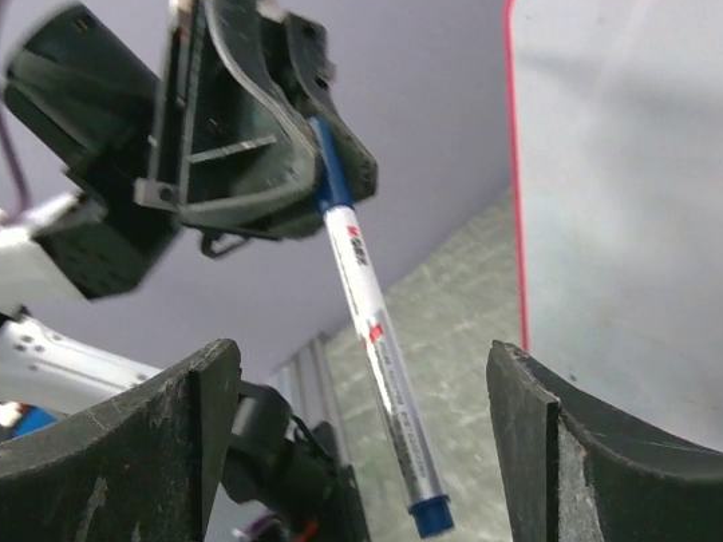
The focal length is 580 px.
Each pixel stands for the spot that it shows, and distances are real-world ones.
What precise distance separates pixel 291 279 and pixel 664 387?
549 millimetres

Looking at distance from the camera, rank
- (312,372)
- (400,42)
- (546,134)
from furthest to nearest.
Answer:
1. (312,372)
2. (400,42)
3. (546,134)

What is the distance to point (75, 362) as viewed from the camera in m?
0.49

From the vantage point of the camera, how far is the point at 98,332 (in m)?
0.78

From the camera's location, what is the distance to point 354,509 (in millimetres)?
528

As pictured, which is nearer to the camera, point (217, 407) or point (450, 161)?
point (217, 407)

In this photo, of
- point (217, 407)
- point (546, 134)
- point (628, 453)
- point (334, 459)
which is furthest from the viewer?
point (334, 459)

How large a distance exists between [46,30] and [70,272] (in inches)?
6.09

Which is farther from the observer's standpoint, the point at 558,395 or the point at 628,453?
the point at 558,395

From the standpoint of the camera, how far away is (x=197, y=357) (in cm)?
13.6

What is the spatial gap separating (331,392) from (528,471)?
625mm

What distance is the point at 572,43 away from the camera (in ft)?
1.18

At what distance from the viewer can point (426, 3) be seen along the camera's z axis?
0.70 m

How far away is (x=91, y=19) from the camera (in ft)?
1.00

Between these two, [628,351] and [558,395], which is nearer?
[558,395]

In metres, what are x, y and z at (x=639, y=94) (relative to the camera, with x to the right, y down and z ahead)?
(0.157, -0.100, 0.322)

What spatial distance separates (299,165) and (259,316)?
641 millimetres

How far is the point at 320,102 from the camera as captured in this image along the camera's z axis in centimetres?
23.5

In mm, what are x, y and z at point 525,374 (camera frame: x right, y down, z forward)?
(33, 21, 114)

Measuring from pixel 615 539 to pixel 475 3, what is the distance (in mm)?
751

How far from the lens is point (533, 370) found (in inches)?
4.56

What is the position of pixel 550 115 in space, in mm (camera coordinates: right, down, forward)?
(128, -105, 389)

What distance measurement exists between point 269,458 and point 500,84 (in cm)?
54.2
